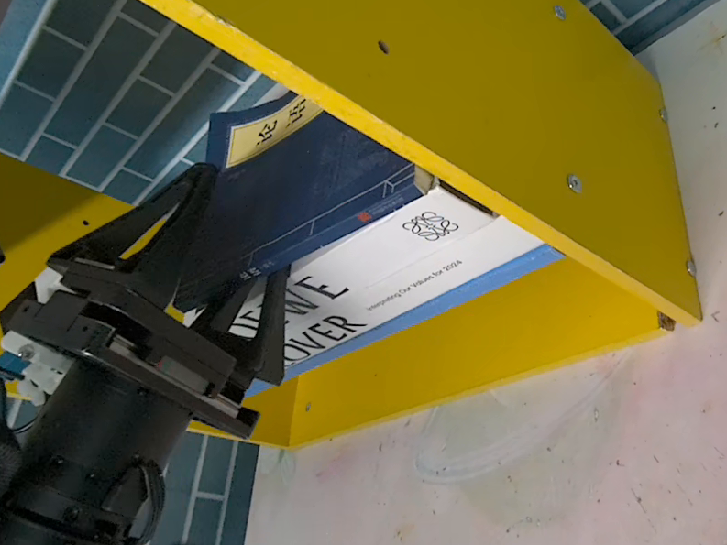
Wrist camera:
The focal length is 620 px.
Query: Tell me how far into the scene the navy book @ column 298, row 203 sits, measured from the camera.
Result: 36.5 centimetres
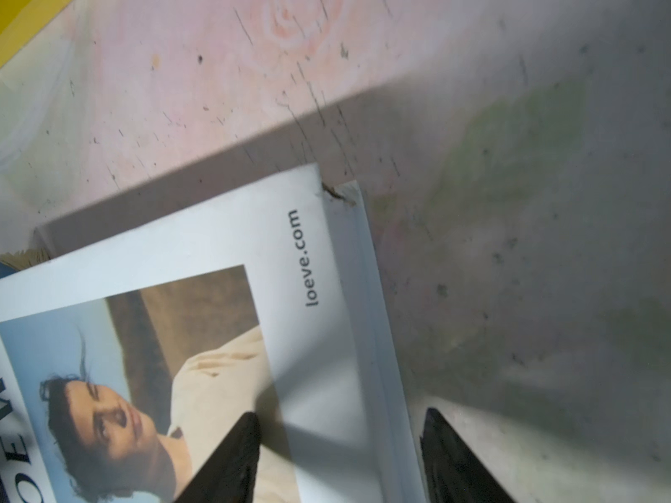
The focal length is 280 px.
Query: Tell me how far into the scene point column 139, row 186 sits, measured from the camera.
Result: 16.9 centimetres
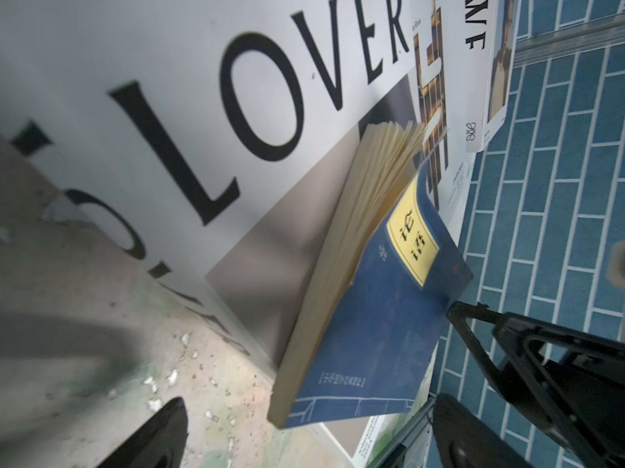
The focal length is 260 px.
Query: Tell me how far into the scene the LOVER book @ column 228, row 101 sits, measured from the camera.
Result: 7.8 centimetres
